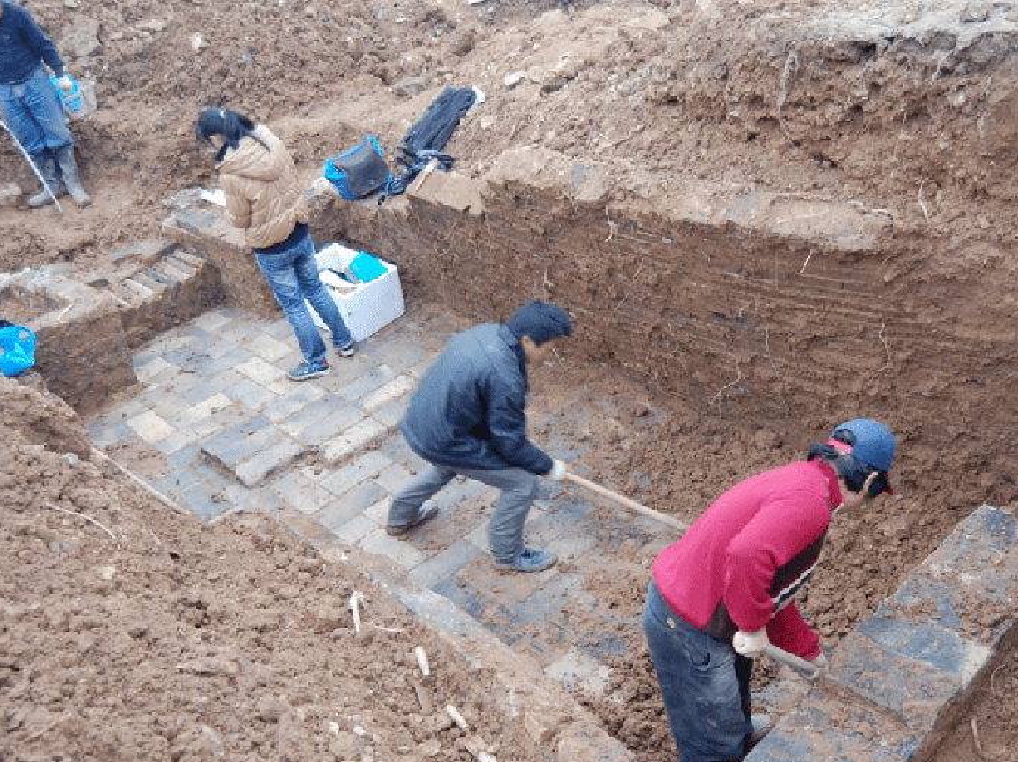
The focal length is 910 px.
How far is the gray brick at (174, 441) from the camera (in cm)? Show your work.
Opposite edges: (159, 451), (193, 433)
Physical size: about 27.3 cm
Size in pixels = sqrt((193 - 159)^2 + (451 - 433)^2) = 38 px
Distance = focal length * physical size / size in pixels = 910 * 27.3 / 38 = 653.8 cm
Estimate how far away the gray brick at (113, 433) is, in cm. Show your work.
Opposite edges: (89, 434), (133, 434)
Physical size: about 32.0 cm
Size in pixels = 133 - 89 = 44 px
Distance = focal length * physical size / size in pixels = 910 * 32.0 / 44 = 661.8 cm
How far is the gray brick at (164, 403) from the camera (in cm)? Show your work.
Opposite edges: (146, 390), (180, 411)
Physical size: about 30.7 cm
Size in pixels = sqrt((180 - 146)^2 + (411 - 390)^2) = 40 px
Distance = focal length * physical size / size in pixels = 910 * 30.7 / 40 = 698.4 cm
